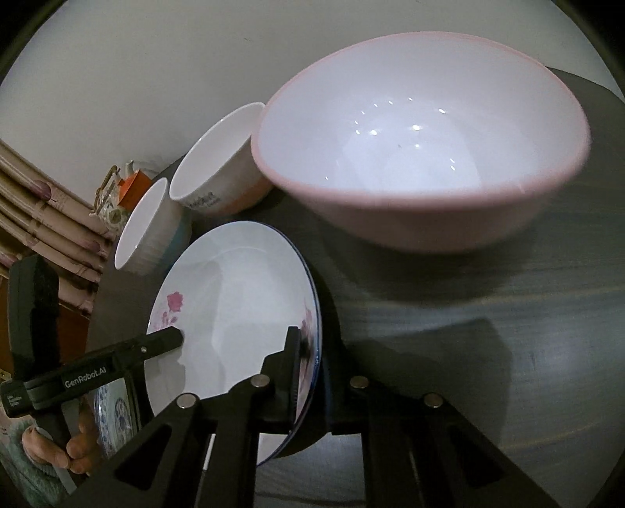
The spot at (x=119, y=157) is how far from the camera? 43.3 centimetres
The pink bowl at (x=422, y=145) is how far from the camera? 14.4 centimetres
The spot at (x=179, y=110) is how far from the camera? 32.6 centimetres
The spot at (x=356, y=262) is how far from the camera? 14.8 centimetres
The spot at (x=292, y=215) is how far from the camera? 19.1 centimetres
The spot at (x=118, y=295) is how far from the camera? 34.1 centimetres
